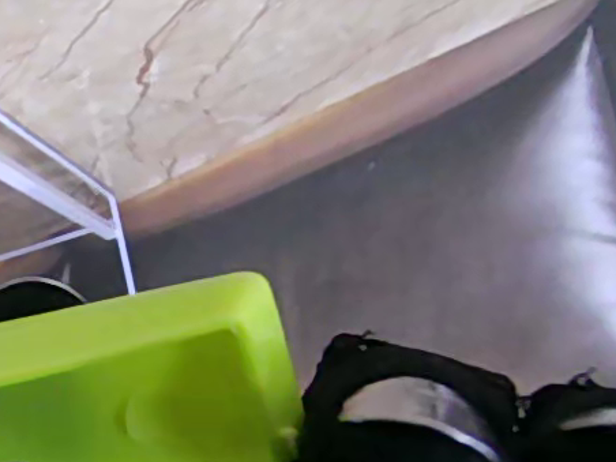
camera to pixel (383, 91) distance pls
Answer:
49.4 centimeters
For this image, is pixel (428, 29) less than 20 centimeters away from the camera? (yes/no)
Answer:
No
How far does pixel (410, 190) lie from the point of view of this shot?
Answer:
47.9 centimeters
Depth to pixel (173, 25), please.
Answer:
34.9 centimeters
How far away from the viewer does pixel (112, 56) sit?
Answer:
35.7 centimeters
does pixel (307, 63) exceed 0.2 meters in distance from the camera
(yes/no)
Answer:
Yes
